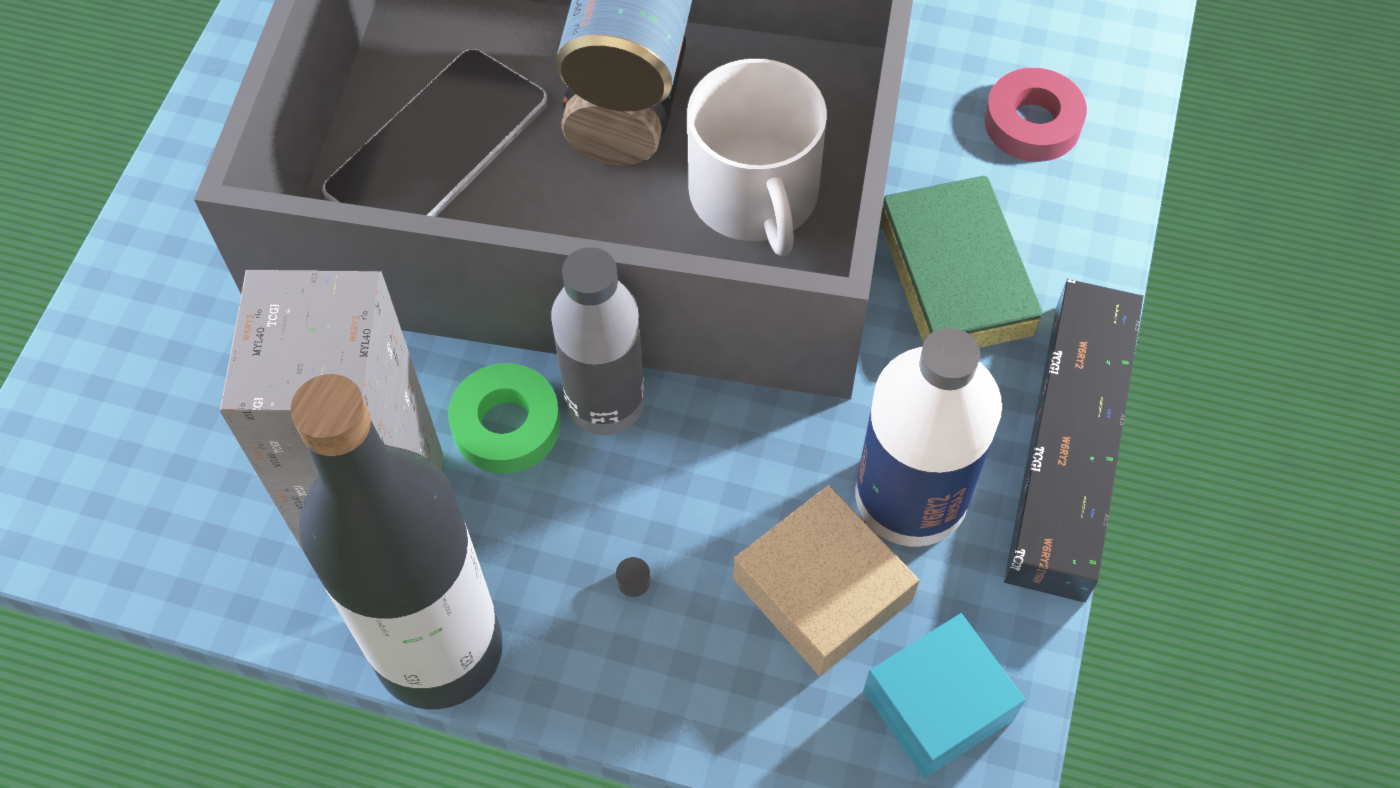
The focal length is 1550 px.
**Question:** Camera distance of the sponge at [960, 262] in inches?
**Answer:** roughly 39 inches

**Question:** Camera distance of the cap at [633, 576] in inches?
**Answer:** roughly 36 inches

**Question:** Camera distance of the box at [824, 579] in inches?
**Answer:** roughly 35 inches

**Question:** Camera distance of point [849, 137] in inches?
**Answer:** roughly 43 inches

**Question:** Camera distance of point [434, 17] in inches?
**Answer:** roughly 45 inches

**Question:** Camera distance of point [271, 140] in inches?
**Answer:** roughly 39 inches

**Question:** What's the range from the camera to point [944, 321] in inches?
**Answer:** roughly 39 inches

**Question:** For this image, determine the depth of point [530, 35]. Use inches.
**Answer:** roughly 44 inches

